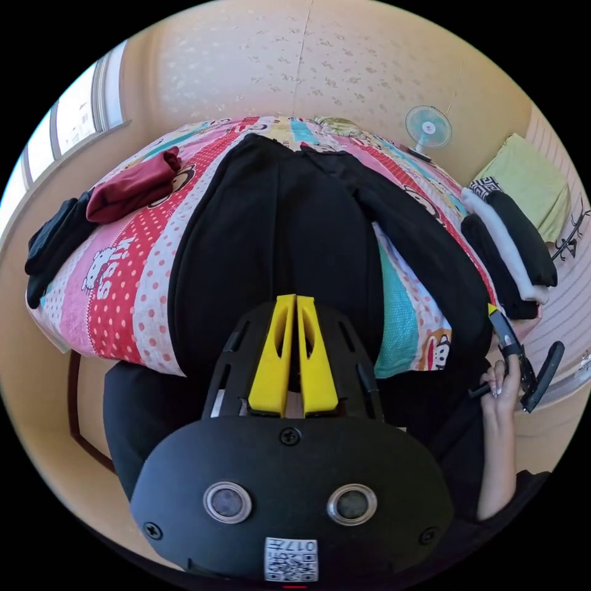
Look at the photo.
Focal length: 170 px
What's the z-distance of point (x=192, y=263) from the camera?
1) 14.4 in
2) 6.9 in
2
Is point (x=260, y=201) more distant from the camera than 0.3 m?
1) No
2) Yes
1
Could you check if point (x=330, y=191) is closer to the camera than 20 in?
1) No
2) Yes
2
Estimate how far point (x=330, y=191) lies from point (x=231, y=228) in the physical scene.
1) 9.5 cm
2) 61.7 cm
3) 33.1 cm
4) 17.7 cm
4
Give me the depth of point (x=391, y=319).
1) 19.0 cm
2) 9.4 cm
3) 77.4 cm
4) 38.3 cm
1
